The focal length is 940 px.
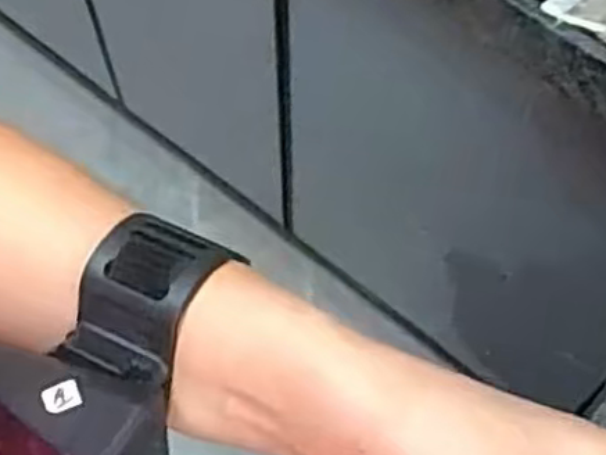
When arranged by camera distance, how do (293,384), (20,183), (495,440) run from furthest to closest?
1. (20,183)
2. (293,384)
3. (495,440)

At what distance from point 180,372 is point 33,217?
72mm

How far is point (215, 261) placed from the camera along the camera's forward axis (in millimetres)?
284

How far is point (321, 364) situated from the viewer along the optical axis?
0.834ft

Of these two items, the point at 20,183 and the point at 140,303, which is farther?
the point at 20,183

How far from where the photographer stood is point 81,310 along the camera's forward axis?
0.927 feet

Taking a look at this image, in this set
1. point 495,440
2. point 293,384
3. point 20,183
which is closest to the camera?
point 495,440

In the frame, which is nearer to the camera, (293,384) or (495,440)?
(495,440)

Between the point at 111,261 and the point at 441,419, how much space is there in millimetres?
111

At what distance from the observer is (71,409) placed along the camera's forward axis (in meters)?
0.256

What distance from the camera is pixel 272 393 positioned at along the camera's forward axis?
261mm

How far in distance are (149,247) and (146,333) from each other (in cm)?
2.6

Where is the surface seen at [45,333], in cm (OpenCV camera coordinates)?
(-8.3, 3.4, 29.6)

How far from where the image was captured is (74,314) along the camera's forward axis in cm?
29.2

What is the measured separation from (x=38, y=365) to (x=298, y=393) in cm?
7.9

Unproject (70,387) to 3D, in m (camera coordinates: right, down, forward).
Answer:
(-0.066, 0.046, 0.262)

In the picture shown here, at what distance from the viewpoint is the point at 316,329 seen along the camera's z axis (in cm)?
26.0

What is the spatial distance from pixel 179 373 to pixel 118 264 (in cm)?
3.8

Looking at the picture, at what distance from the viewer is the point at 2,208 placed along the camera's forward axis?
0.300 m

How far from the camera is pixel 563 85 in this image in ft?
2.160

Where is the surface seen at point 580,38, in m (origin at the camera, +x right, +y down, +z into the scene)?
(0.176, -0.120, 0.615)

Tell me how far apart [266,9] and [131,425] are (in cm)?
79.3

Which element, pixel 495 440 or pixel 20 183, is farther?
pixel 20 183
